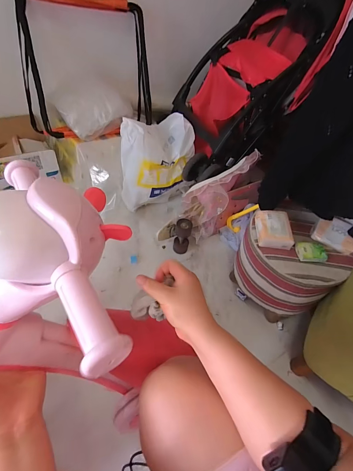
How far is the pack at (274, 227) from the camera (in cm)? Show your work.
Edge pixels: (255, 229), (291, 230)
Real span ≈ 10.2 cm
Span in pixels = √((291 - 255)² + (230 - 229)²) = 36 px
Focal length ≈ 270 px
Distance from the camera = focal length × real span / span in pixels = 270 × 10.2 / 36 = 76.5 cm
